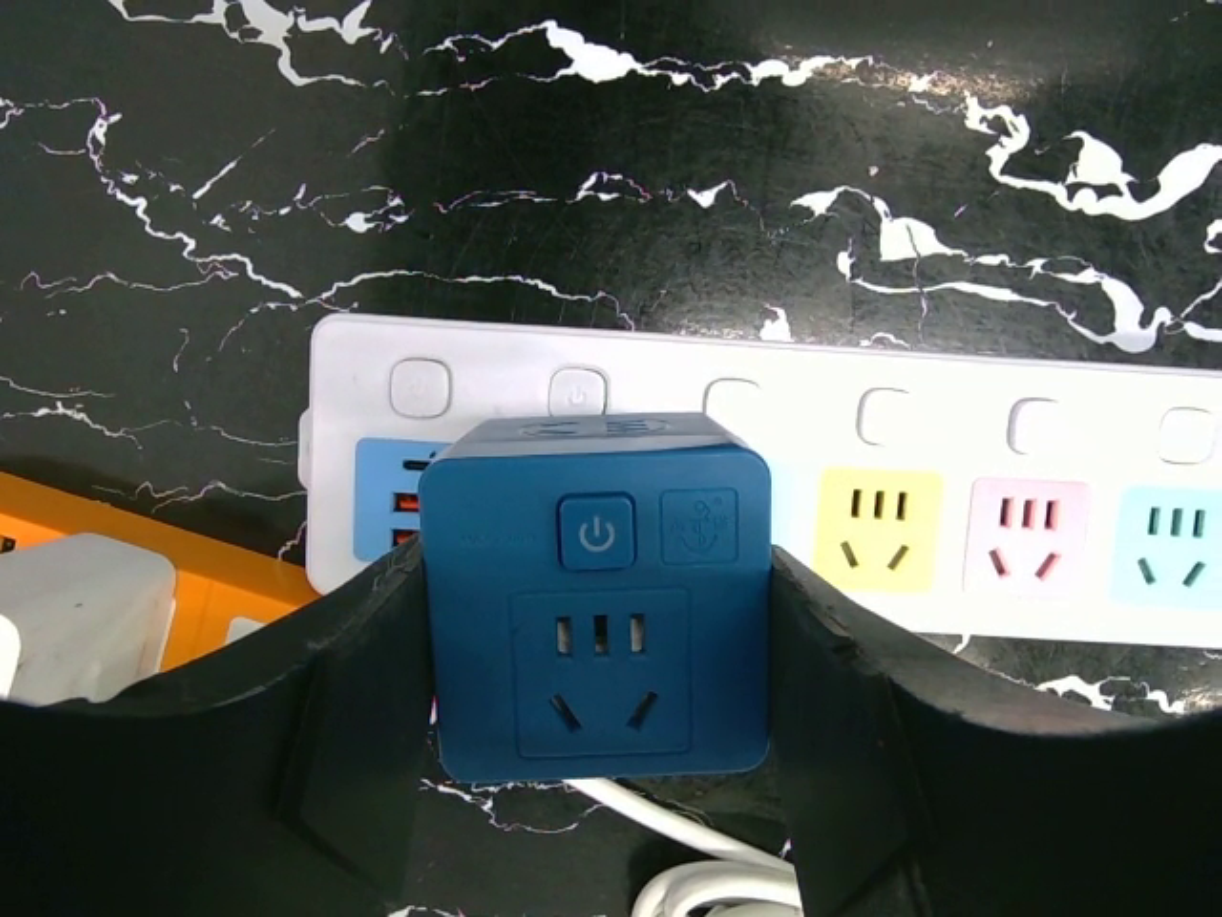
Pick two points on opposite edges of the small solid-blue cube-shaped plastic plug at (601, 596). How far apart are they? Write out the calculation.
True span ≈ 5.7 cm
Edges: (428, 603), (768, 590)
Span in pixels = √((768 − 428)² + (603 − 590)²) = 340 px
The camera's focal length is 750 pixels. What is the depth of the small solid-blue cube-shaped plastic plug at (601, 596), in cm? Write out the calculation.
Depth = focal length × true span / span in pixels = 750 × 5.7 / 340 = 12.6 cm
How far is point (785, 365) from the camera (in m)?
0.199
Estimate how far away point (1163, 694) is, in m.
0.241
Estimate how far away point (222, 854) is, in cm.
6.4
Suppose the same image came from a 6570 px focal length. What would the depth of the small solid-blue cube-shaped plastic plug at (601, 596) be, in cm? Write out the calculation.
Depth = focal length × true span / span in pixels = 6570 × 5.7 / 340 = 110.1 cm
